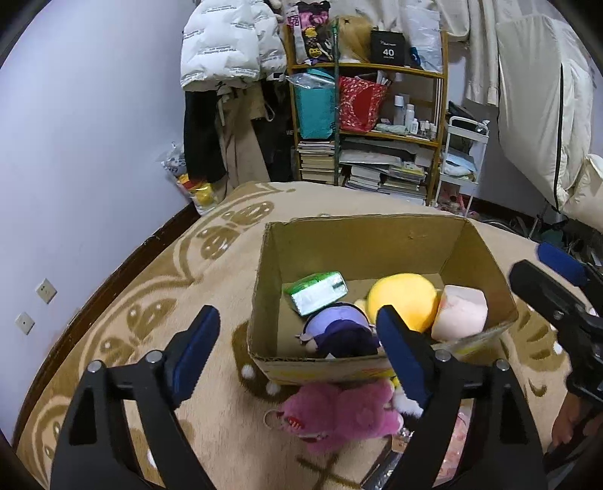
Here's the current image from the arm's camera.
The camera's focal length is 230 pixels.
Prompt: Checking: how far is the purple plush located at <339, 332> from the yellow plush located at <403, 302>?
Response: 3.9 inches.

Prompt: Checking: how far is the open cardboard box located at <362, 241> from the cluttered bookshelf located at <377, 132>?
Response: 34.6 inches.

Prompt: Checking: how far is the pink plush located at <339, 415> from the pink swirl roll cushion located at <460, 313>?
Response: 5.7 inches.

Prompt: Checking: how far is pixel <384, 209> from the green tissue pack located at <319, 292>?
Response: 12.4 inches.

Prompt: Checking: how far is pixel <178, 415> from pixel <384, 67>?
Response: 46.6 inches.

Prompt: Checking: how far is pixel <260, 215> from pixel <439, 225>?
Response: 13.6 inches.

